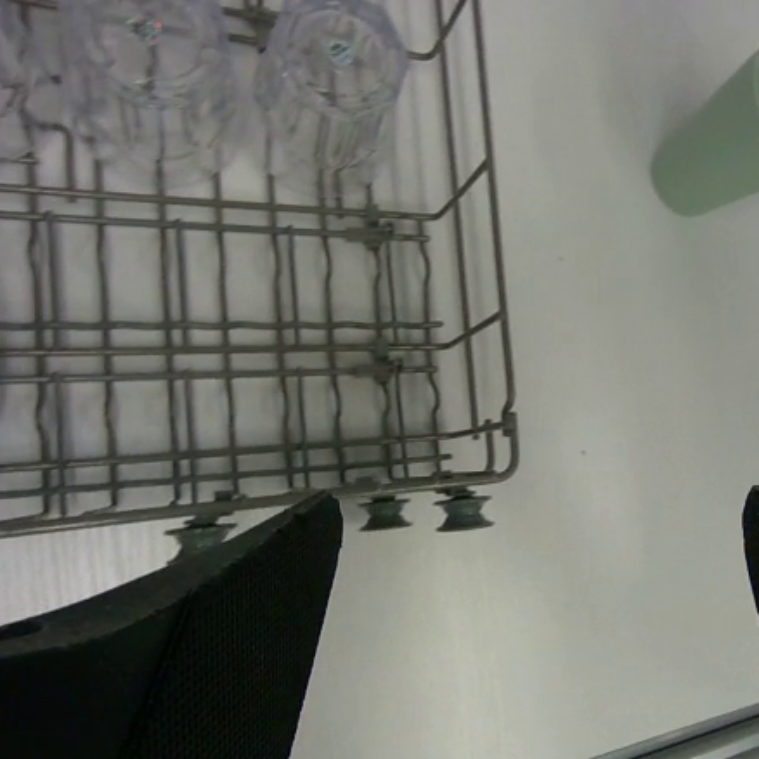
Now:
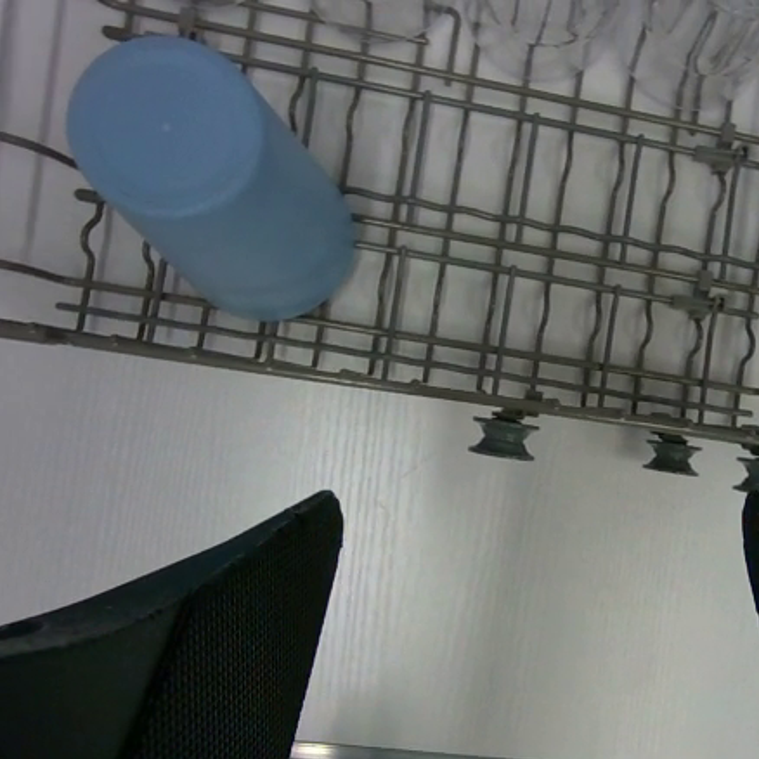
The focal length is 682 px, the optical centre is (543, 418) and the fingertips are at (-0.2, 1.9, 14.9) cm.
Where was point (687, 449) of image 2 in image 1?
[396, 504]
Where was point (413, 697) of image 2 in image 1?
out of view
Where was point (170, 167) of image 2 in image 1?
out of view
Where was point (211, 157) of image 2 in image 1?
out of view
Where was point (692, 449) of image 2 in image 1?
[401, 502]
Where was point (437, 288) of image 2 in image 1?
[107, 407]
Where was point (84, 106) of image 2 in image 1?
out of view
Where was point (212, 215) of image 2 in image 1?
out of view
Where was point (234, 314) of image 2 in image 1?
out of view
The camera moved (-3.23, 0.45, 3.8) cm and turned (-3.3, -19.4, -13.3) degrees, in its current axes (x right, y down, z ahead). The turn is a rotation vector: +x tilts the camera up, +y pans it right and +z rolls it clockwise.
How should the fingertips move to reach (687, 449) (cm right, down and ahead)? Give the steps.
Same point in image 1: (396, 504)
Lens distortion: small
Corrected for the turn = (396, 504) rotated by (3.3, 19.4, 13.3) degrees = (617, 454)
Parallax in x = 617 - 687 = -70 px
Pixels from centre = 617 - 543 = 74 px
Depth = (focal length × move right - pixels from centre × move ahead) / parallax = (682 × (-3.23) - 74 × 3.8) / (-70) = (-2202.86 - 281.2) / (-70) = -2484.06 / (-70) = 35.5 cm
Right of the camera = (x - centre x) × depth / focal length = (687 - 543) × 35.5 / 682 = 7.5 cm
Down from the camera = (y - centre y) × depth / focal length = (449 - 418) × 35.5 / 682 = 1.6 cm
Offset = (right, down, depth) - fingertips = (7.5, 1.6, 35.5) - (-0.2, 1.9, 14.9) = (7.7, -0.3, 20.6) cm
If I closed now, would that point be between the fingertips? no
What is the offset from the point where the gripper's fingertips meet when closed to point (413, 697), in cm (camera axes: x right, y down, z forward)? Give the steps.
Same point in image 1: out of view, so can't triangulate
Depth ≈ 37.1 cm
Right of the camera = (x - centre x) × depth / focal length = (413 - 543) × 37.1 / 682 = -7.1 cm
Down from the camera = (y - centre y) × depth / focal length = (697 - 418) × 37.1 / 682 = 15.2 cm
Offset = (right, down, depth) - fingertips = (-7.1, 15.2, 37.1) - (-0.2, 1.9, 14.9) = (-6.9, 13.3, 22.2) cm
If I closed now, would that point be between the fingertips? no
